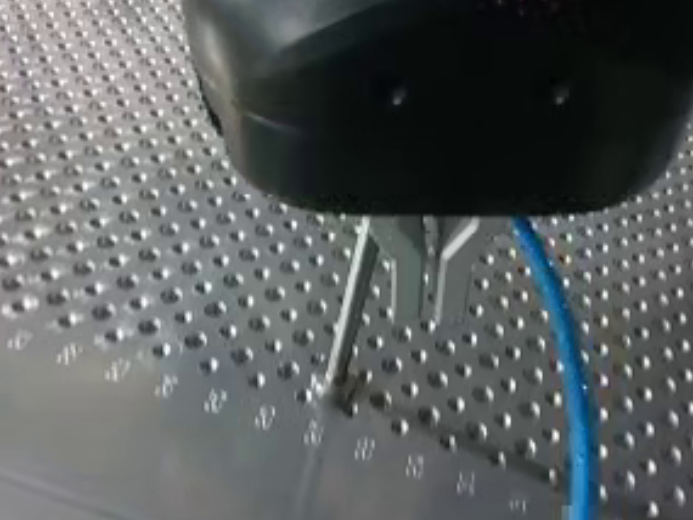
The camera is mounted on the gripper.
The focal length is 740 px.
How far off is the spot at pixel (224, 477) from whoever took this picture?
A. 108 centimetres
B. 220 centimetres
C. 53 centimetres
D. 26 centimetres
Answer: D. 26 centimetres
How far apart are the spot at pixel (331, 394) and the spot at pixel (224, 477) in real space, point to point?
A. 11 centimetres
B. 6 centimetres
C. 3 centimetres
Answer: B. 6 centimetres
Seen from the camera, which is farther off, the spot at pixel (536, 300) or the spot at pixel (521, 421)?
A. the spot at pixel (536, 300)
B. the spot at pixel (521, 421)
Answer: A. the spot at pixel (536, 300)
